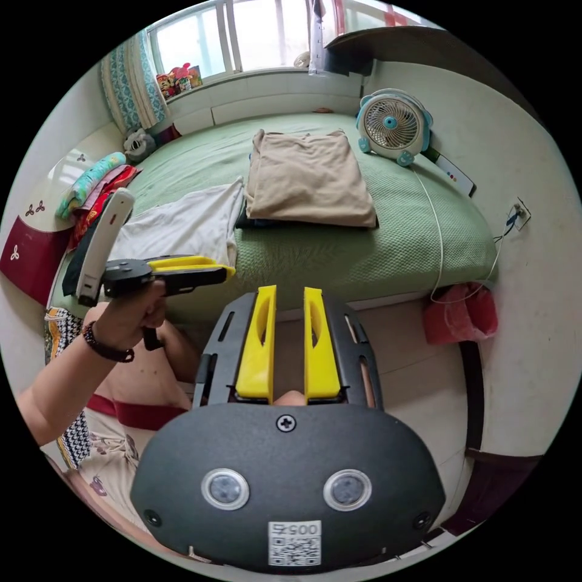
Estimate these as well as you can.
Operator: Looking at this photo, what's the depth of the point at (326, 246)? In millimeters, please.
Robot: 359
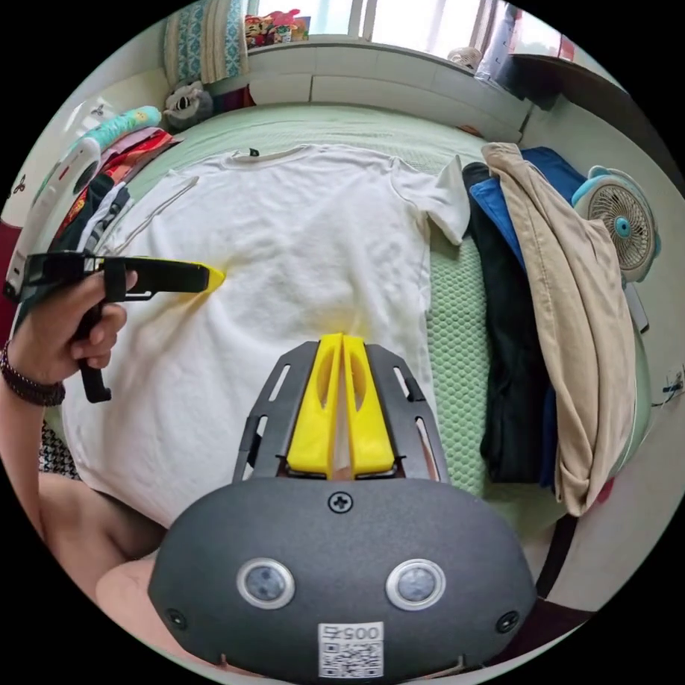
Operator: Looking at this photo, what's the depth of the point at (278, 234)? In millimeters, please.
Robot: 222
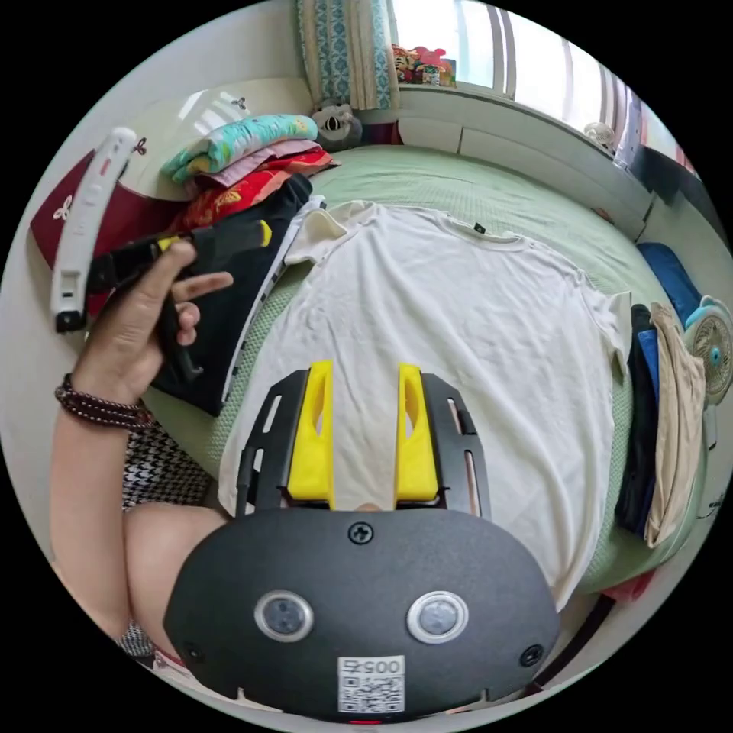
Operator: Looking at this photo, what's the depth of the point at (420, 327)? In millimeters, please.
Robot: 281
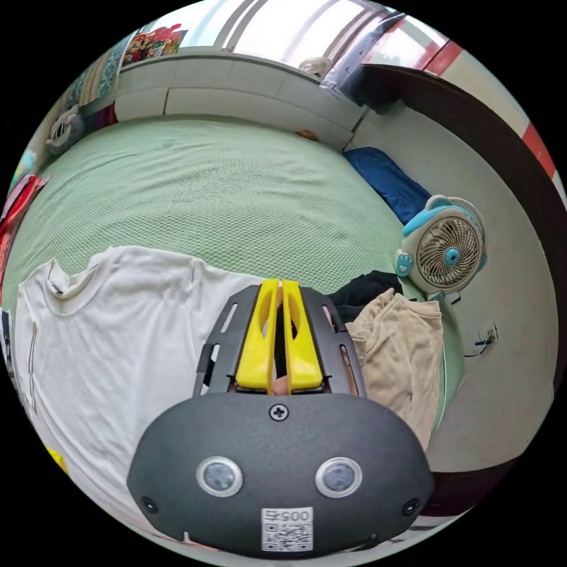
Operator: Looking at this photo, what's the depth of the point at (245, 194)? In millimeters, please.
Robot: 372
